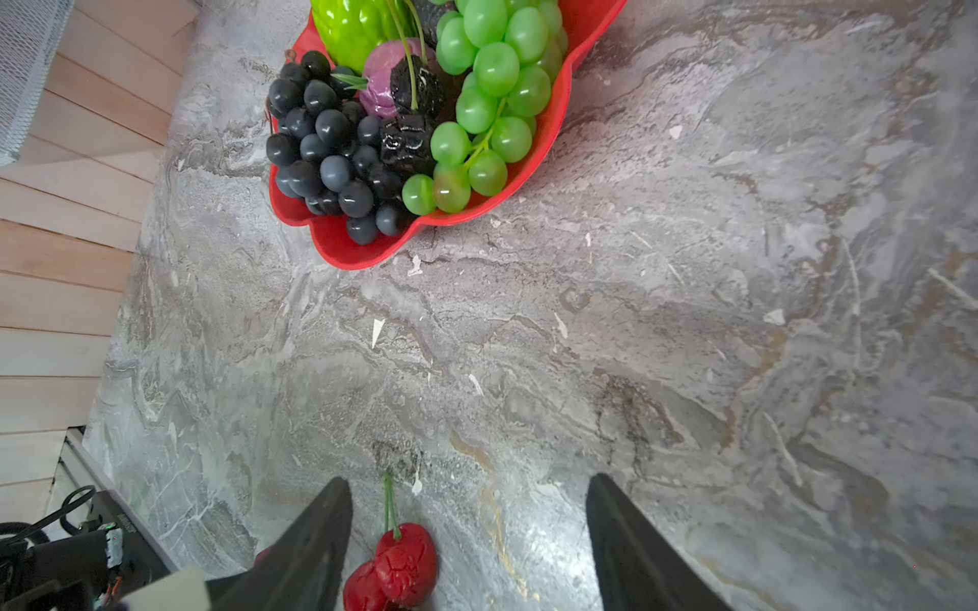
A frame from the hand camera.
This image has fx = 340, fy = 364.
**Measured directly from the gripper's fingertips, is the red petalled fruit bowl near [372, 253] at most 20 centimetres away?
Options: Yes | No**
Yes

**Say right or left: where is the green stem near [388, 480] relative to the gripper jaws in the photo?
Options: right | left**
left

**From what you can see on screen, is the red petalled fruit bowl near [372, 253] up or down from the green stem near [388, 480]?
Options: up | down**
up

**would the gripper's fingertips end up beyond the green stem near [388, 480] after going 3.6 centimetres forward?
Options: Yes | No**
No

